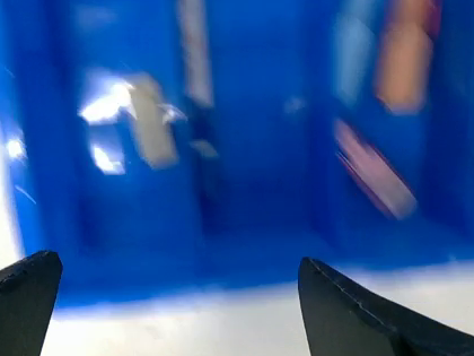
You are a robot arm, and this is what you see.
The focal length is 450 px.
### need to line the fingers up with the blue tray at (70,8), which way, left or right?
Left

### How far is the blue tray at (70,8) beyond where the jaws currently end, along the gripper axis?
Around 7.5 inches

